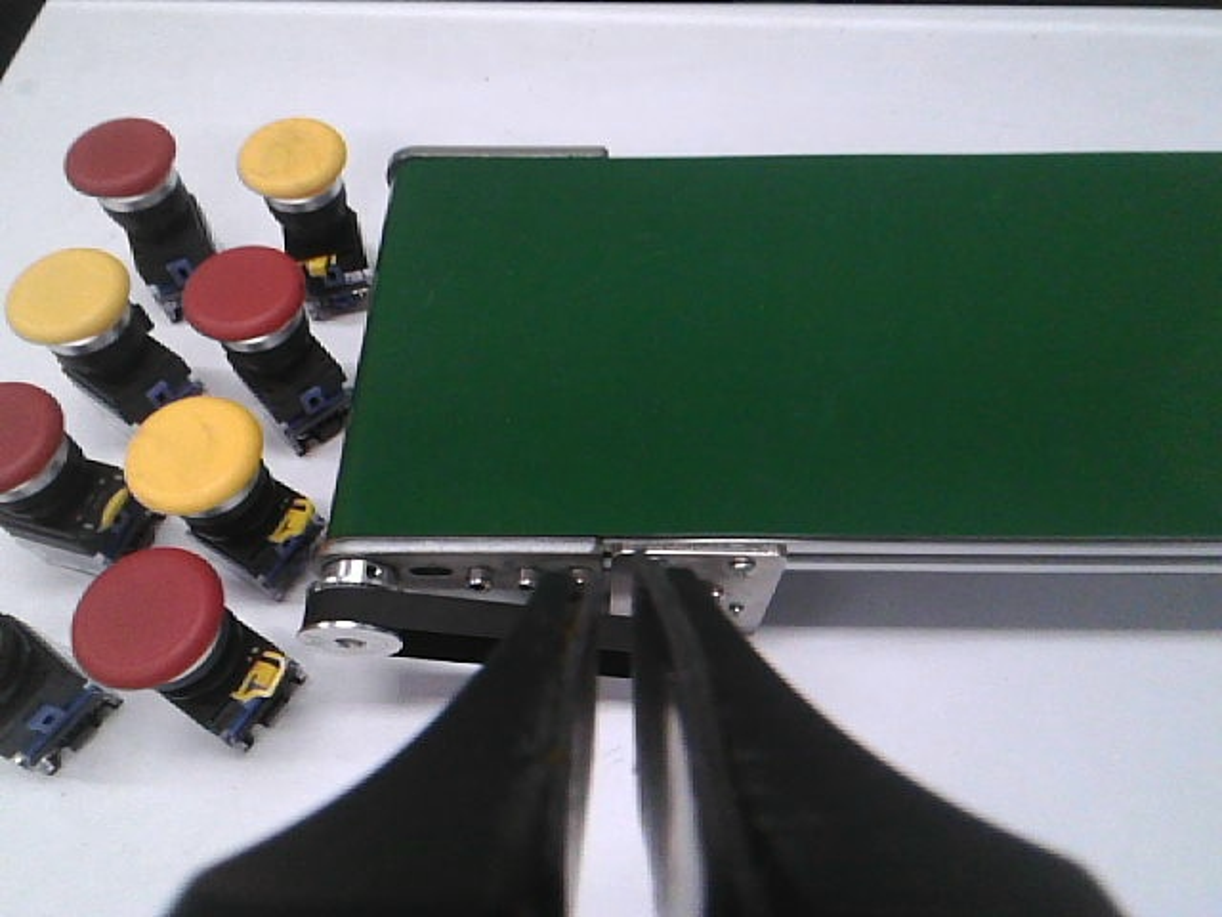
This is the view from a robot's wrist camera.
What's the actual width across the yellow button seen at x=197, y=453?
My estimate is 3.8 centimeters.

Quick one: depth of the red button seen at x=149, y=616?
I'd say 24.8 centimeters.

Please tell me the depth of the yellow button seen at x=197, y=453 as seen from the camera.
27.4 centimeters, roughly.

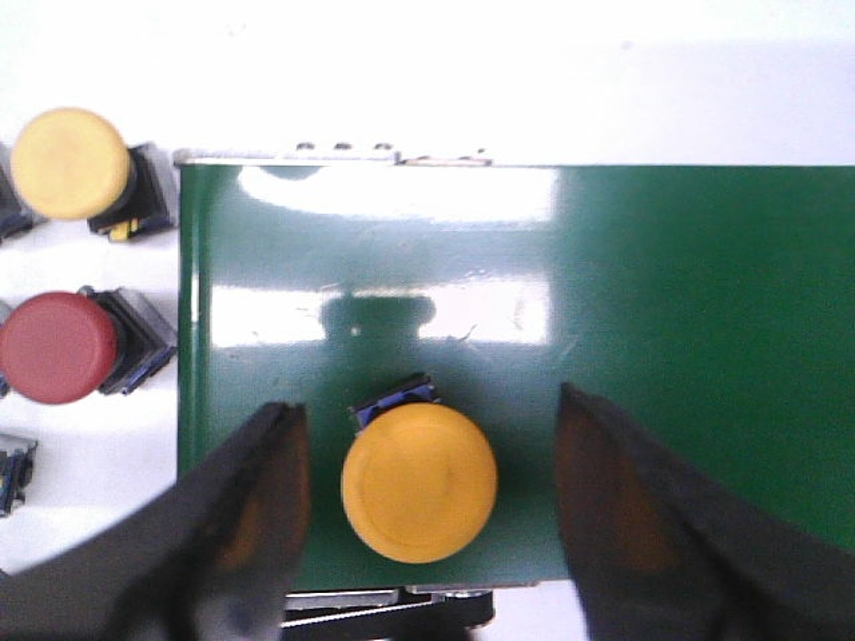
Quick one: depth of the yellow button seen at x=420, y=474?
I'd say 18.2 centimeters.

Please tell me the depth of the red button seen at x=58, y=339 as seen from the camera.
22.1 centimeters, roughly.

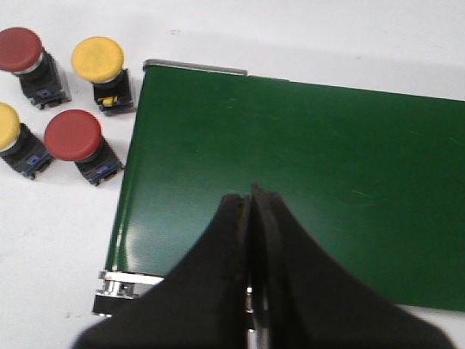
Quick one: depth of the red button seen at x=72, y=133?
I'd say 29.3 centimeters.

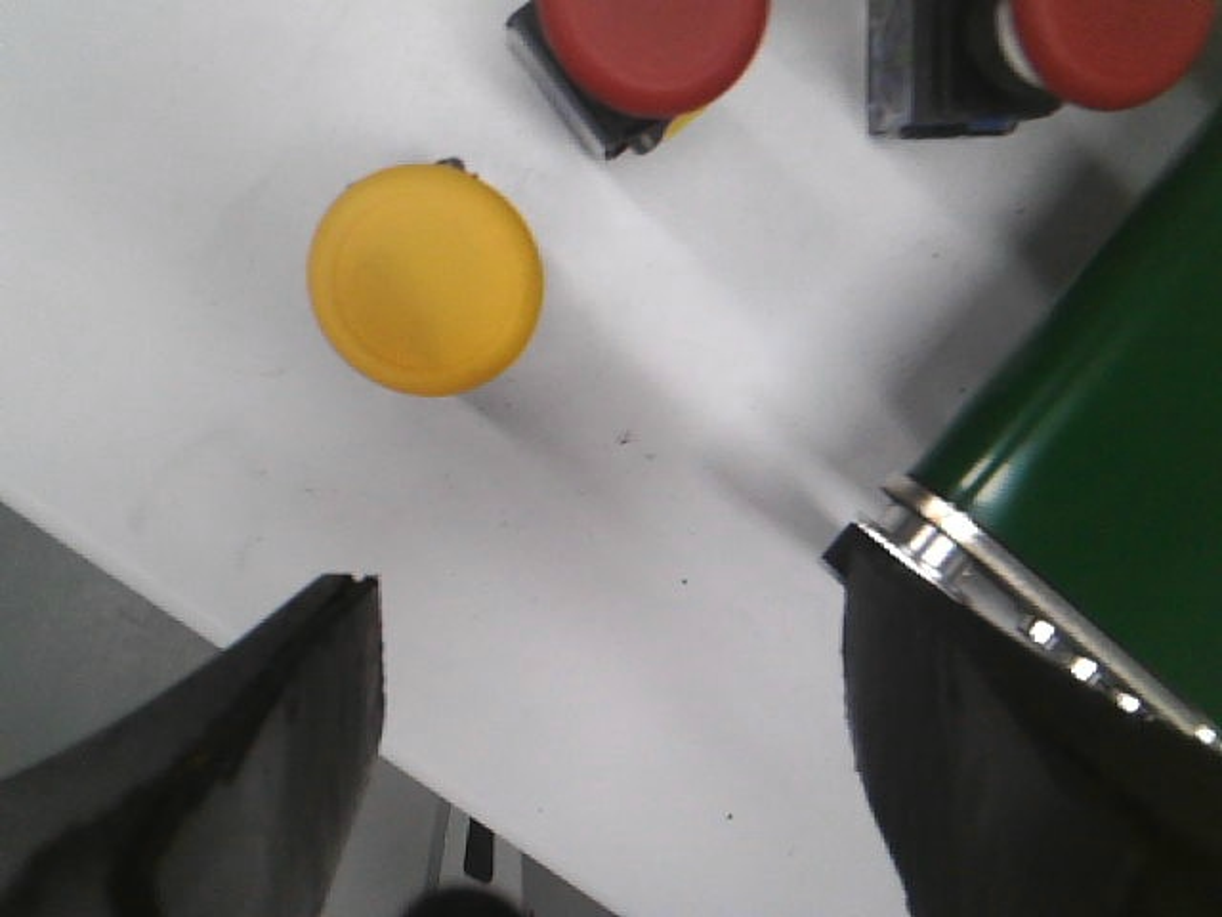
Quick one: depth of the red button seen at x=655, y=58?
I'd say 15.3 centimeters.

